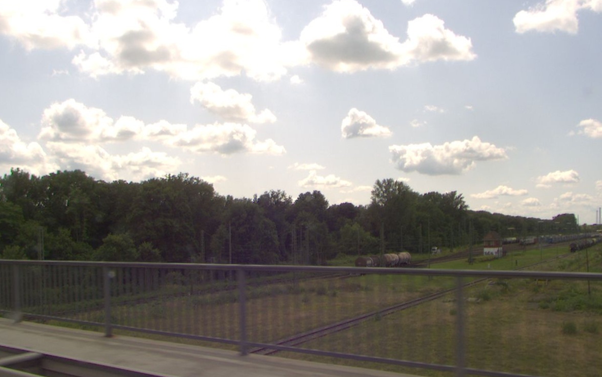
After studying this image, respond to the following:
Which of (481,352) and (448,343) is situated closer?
(481,352)

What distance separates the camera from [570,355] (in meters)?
40.1

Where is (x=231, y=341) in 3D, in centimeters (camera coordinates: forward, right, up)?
(4528, -654, -1354)

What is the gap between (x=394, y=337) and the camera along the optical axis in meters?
46.7

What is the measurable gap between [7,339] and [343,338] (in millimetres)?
42112

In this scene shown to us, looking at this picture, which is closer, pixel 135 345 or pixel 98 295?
pixel 98 295

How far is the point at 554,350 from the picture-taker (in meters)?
41.9

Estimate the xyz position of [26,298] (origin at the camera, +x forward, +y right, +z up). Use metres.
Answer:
(7.70, -4.42, -1.69)

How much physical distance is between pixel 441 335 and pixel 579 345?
1130cm

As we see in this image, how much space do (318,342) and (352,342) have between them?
309cm

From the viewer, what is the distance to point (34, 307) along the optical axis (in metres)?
7.69

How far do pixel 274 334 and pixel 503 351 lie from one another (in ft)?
67.7

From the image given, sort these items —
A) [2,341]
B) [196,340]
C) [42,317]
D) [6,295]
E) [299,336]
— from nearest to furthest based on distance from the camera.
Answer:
[2,341] < [42,317] < [6,295] < [196,340] < [299,336]

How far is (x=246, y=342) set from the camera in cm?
4526

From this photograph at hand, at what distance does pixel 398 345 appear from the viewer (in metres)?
43.7

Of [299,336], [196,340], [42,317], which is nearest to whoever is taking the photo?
[42,317]

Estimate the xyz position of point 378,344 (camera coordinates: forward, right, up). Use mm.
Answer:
(43623, 6751, -13118)

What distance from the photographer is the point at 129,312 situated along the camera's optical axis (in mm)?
6439

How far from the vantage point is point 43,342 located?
6.40 meters

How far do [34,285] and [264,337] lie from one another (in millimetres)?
41406

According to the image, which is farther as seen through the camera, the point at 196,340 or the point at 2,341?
the point at 196,340

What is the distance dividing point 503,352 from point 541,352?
305 cm

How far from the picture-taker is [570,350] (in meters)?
41.9
